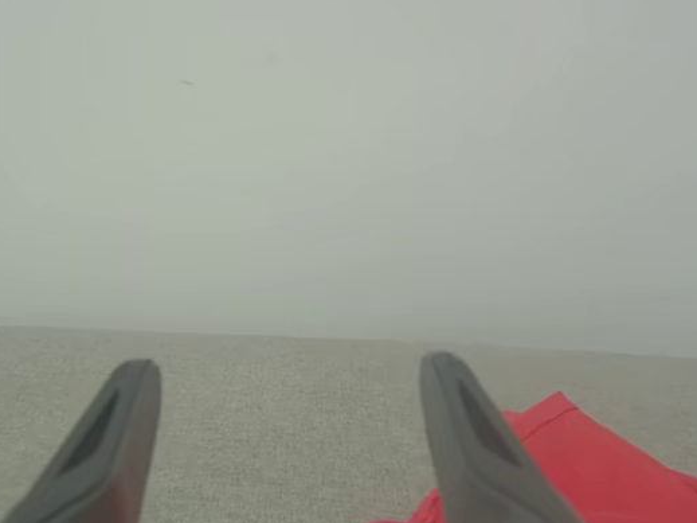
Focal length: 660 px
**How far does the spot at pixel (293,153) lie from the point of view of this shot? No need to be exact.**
62 cm

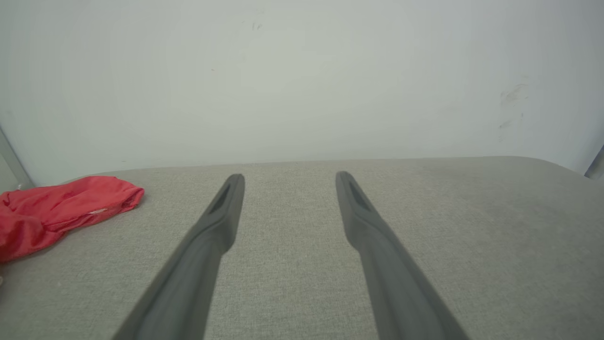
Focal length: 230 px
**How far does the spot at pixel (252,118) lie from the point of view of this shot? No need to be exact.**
59 cm

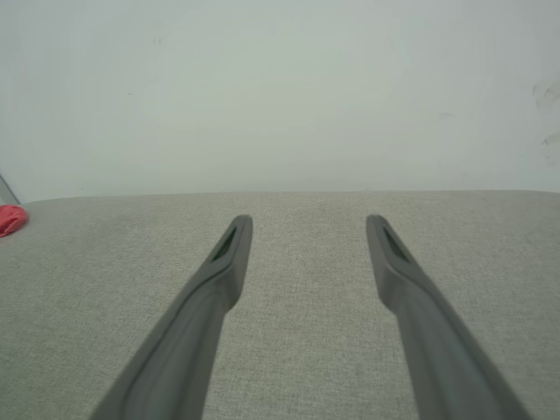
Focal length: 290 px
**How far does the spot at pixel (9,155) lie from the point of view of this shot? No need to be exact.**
82 cm

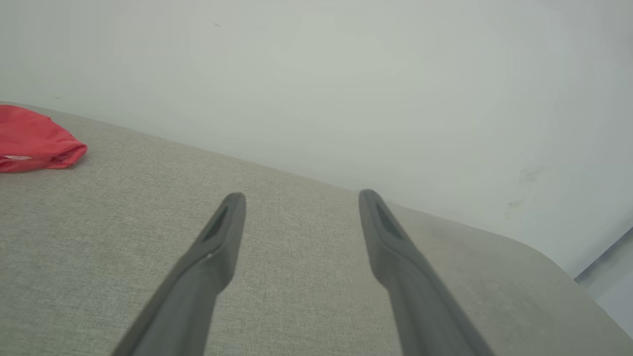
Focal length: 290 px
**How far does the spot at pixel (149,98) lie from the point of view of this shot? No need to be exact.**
56 cm

